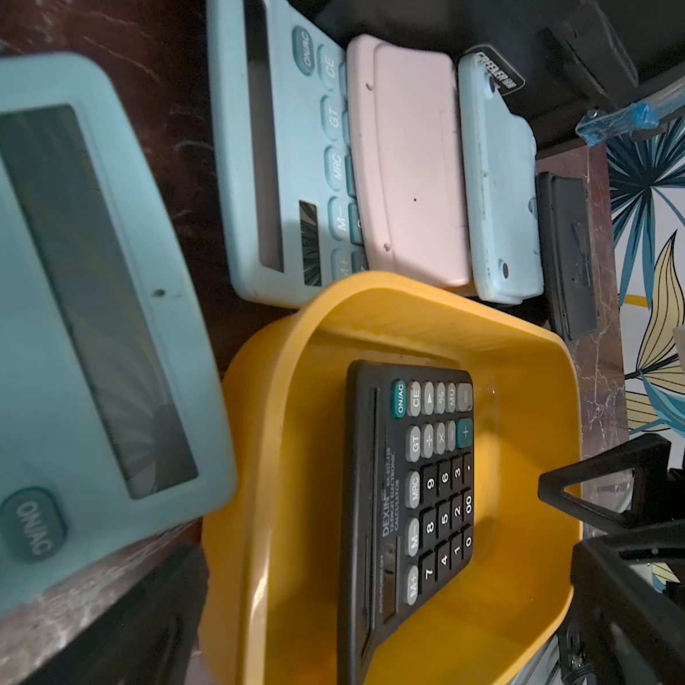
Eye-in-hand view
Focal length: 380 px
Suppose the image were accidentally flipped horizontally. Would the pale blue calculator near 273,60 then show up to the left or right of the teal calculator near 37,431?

left

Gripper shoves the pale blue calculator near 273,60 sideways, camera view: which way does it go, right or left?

left

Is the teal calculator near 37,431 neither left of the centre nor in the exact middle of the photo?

no

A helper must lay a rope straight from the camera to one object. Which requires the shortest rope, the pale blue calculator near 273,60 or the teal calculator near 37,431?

the teal calculator

